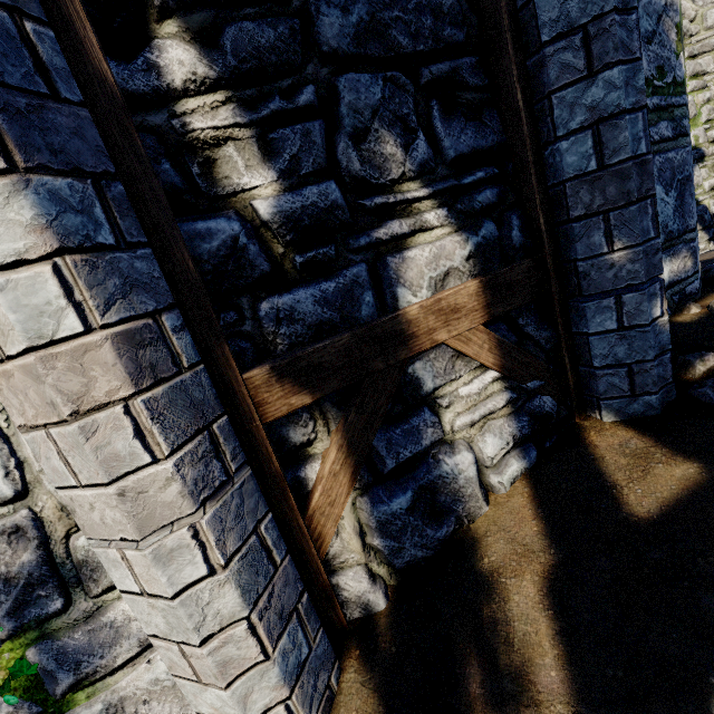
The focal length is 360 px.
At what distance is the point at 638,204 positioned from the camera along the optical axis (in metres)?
2.12

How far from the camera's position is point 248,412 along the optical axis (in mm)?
1727

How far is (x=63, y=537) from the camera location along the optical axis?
1688 mm

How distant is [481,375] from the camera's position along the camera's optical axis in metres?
2.41

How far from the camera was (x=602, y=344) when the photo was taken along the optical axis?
2410 millimetres

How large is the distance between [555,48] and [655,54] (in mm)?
1758

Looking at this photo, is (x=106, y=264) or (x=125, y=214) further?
(x=125, y=214)

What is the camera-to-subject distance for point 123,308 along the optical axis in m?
1.23

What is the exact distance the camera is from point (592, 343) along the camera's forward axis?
2.43 metres

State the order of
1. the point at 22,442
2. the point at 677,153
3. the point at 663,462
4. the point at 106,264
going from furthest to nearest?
the point at 677,153 → the point at 663,462 → the point at 22,442 → the point at 106,264

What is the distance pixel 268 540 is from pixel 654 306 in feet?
8.80

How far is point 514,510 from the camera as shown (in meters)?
2.30

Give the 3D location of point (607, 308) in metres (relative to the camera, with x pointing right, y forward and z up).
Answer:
(1.63, 2.33, 0.32)

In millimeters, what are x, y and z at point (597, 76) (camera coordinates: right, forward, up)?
(1322, 1963, 1543)

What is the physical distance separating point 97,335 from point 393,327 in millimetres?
1364

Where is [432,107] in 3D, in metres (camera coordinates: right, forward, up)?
(0.46, 2.17, 1.51)

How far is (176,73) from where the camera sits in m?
1.67

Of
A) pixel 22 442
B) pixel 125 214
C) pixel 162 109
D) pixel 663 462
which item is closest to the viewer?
pixel 125 214

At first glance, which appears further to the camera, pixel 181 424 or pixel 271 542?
pixel 271 542

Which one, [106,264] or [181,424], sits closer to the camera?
[106,264]

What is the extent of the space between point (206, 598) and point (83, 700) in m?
1.19

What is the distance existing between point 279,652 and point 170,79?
2.65 metres

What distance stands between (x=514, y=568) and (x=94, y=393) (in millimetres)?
2216
